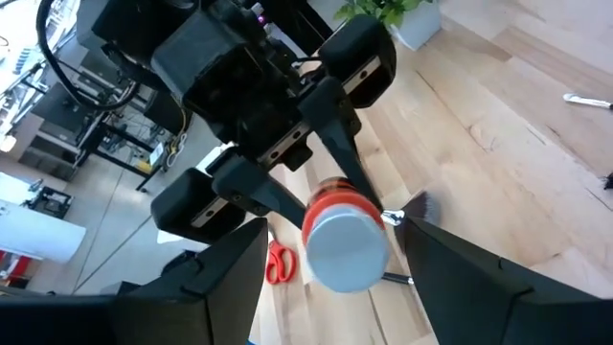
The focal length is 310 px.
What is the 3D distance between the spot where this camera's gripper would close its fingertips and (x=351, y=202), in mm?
13

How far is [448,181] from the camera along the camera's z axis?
32.7 centimetres

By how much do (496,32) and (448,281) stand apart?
0.410m

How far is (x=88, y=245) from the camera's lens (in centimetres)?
495.9

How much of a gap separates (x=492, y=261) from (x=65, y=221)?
5.896 m

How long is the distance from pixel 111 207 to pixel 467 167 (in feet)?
19.603

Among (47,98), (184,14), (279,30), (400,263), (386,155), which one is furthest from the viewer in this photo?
(47,98)

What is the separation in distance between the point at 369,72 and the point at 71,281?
19.687ft

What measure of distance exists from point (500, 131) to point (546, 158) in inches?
2.09

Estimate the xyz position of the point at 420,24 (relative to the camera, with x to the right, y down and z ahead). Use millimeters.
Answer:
(156, -211, 430)

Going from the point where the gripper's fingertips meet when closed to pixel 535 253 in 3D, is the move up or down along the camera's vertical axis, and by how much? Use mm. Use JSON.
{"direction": "down", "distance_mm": 43}

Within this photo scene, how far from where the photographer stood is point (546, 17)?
0.339 meters

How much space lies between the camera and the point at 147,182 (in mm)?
4603

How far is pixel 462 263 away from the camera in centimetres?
7.3

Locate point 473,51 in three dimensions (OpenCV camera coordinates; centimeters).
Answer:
(20.7, -15.6, 38.7)

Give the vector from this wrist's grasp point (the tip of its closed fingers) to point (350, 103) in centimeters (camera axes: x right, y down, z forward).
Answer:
(1.6, -6.4, 8.5)

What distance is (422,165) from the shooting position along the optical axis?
1.181 feet

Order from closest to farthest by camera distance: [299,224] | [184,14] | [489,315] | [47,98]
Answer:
[489,315] → [299,224] → [184,14] → [47,98]

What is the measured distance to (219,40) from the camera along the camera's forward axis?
0.157 meters

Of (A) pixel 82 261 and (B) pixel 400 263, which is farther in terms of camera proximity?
(A) pixel 82 261

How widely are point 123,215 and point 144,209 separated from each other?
792 mm

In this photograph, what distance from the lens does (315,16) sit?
0.984 meters

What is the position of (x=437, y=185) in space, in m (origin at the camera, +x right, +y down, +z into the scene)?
(0.138, 0.011, 0.335)

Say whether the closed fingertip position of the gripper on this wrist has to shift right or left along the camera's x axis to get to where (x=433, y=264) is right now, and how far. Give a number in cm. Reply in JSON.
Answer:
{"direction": "right", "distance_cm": 2.4}

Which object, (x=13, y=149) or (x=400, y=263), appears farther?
(x=13, y=149)

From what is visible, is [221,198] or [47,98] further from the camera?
[47,98]

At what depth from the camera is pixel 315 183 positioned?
48.2 cm
